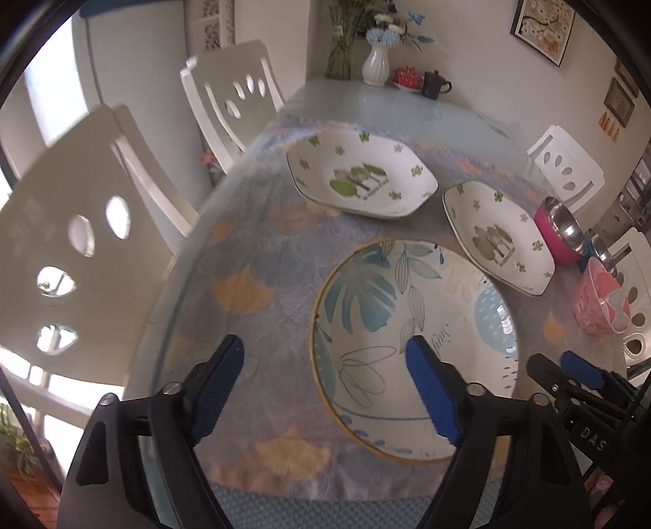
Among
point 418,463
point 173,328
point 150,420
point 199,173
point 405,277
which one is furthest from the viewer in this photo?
point 199,173

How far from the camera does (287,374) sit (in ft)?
0.610

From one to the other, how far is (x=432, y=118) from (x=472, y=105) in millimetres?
417

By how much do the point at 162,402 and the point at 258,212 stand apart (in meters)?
0.244

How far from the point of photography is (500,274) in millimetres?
258

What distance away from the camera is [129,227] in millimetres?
253

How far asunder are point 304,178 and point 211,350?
0.728 ft

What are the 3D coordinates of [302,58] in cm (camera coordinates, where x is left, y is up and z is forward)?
(6.1, 65.7, 56.1)

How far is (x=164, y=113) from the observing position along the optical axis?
0.692m

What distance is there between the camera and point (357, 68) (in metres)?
0.658

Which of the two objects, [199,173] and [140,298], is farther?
[199,173]

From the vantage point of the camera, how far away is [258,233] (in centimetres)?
25.9

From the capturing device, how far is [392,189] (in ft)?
1.033

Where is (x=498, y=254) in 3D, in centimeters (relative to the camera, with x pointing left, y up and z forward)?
(-23.5, 2.2, 27.4)

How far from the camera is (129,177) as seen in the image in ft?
0.781

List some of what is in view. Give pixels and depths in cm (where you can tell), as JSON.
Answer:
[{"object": "dark teapot", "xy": [435, 84], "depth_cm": 63.1}, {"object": "pink patterned bowl", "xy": [602, 299]}, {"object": "round leaf-print plate", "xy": [380, 325], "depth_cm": 21.2}, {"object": "pink steel bowl", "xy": [560, 232]}]

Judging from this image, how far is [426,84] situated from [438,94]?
0.201 feet

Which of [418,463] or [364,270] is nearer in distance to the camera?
[418,463]
